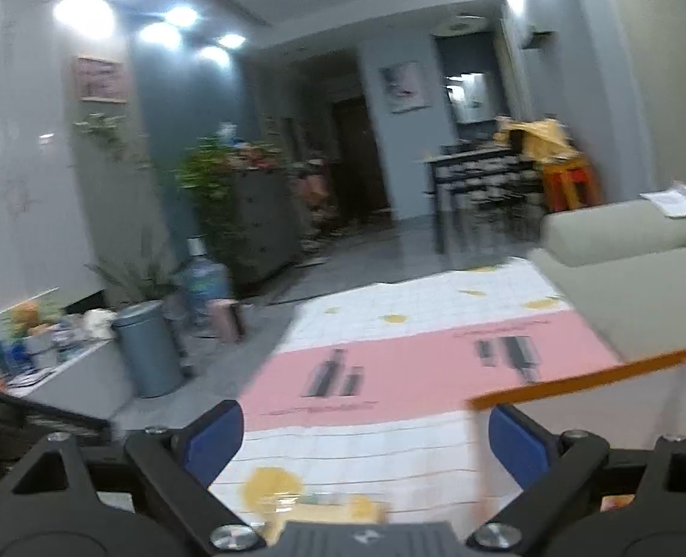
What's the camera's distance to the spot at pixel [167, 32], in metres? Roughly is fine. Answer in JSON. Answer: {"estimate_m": 2.97}
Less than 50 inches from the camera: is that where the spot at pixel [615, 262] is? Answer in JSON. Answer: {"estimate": true}
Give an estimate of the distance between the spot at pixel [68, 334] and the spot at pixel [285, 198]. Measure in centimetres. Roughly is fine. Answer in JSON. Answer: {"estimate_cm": 273}
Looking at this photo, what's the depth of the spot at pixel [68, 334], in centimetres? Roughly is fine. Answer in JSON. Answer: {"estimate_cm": 168}
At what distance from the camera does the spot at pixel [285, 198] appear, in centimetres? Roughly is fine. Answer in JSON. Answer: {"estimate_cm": 414}
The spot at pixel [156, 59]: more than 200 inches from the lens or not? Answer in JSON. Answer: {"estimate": false}
